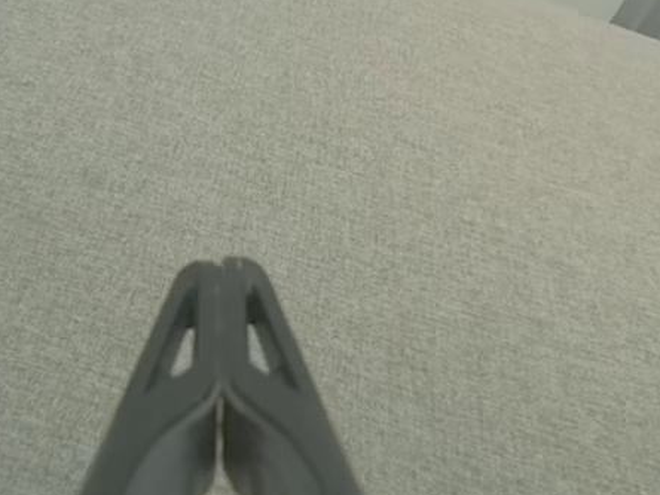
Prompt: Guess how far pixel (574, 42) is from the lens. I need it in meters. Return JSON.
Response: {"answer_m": 0.437}

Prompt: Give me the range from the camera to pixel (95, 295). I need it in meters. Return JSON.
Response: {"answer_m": 0.198}

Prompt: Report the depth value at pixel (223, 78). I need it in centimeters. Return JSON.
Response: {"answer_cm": 28.8}

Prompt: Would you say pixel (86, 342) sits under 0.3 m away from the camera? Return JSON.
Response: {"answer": true}

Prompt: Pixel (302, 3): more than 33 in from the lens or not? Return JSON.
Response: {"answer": false}

